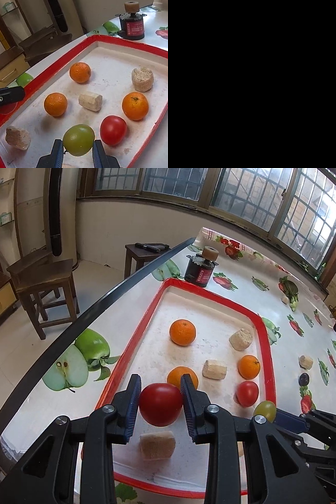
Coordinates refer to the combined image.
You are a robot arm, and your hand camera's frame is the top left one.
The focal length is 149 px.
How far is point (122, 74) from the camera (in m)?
0.239
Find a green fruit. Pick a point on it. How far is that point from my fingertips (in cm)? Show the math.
Where the fingertips would meet: pixel (78, 146), depth: about 12.9 cm
Green fruit: pixel (78, 139), depth: about 11.5 cm
Forward = object depth - fingertip depth = 11.5 - 12.9 = -1.4 cm
Right of the fingertips: about 0.0 cm
Down from the fingertips: about -1.0 cm
Straight-line distance = sqrt(forward^2 + right^2 + down^2) = sqrt((-1.4)^2 + 0.0^2 + (-1.0)^2) = 1.7 cm
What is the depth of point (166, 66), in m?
0.220
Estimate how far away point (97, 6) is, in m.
1.534
